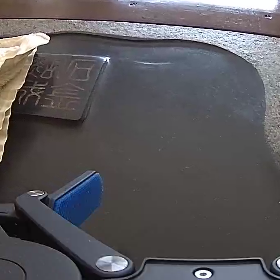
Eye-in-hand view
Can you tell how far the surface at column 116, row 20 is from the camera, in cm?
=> 36.0
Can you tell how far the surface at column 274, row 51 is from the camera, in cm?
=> 31.7
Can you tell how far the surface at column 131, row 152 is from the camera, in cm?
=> 23.2
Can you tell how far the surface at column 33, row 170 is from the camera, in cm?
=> 22.4
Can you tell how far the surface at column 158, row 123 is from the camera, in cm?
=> 25.0
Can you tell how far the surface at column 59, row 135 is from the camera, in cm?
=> 24.5
